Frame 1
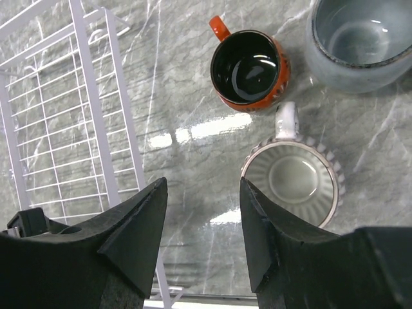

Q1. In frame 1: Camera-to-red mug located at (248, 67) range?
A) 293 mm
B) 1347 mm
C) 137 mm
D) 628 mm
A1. A)

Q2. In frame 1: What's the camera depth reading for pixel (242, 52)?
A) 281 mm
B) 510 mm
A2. A)

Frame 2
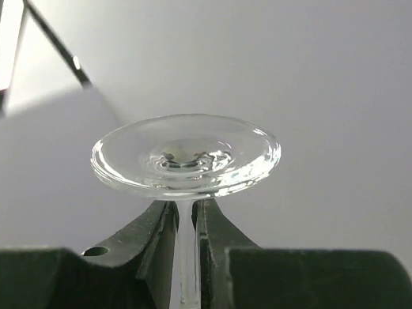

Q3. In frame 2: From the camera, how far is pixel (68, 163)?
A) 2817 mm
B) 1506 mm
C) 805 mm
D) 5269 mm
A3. C)

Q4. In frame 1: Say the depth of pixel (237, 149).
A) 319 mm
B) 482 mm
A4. A)

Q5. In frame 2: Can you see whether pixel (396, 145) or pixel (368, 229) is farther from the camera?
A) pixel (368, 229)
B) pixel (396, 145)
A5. A)

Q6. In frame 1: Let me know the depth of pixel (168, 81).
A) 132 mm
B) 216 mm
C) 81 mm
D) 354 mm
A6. D)

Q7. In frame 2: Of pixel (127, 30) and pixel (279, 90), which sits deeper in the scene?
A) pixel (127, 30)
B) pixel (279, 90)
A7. A)

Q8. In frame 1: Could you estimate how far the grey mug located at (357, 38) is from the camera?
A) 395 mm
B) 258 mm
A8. B)

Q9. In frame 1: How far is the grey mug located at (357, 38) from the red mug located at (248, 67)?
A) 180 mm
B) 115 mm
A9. B)

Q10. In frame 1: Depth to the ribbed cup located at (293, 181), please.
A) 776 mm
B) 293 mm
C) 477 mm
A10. B)

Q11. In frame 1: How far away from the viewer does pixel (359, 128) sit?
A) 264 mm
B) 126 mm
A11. A)

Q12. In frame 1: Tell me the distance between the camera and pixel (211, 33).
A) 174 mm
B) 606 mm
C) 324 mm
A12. C)

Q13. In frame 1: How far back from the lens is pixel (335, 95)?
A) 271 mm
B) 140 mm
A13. A)

